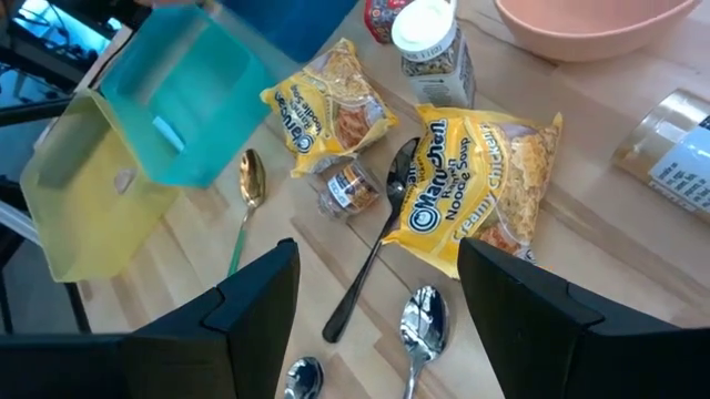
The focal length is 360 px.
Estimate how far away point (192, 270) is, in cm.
43.7
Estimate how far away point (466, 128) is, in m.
0.274
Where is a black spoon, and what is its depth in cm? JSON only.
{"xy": [336, 325], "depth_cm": 33.4}
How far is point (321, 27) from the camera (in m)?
0.421
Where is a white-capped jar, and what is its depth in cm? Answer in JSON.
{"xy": [427, 38], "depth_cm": 24.8}
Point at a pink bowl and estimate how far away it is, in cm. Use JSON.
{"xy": [600, 20], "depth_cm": 29.6}
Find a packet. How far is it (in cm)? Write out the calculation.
Pixel: (484, 156)
Endpoints: (452, 276), (487, 112)
Span in pixels = √((487 - 452)² + (276 - 112)²) = 168 px
Physical span ≈ 13.0 cm
Depth = focal length × physical span / span in pixels = 360 × 13.0 / 168 = 27.9 cm
